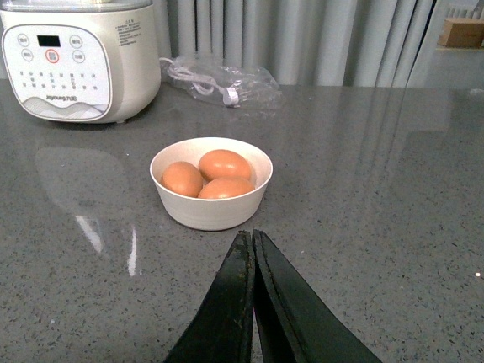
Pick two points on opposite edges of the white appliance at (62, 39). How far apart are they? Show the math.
Real span ≈ 21.1 cm
Edge pixels: (1, 45), (154, 31)
Span in the image = sqrt((154 - 1)^2 + (45 - 31)^2) = 154 px
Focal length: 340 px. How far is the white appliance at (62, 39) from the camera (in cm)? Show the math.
Depth = focal length * real span / span in the image = 340 * 21.1 / 154 = 46.6 cm
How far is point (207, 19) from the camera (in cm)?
66.4
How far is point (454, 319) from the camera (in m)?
0.24
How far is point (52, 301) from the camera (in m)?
0.25
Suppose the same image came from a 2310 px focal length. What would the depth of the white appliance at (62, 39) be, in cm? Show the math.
Depth = focal length * real span / span in the image = 2310 * 21.1 / 154 = 316.5 cm
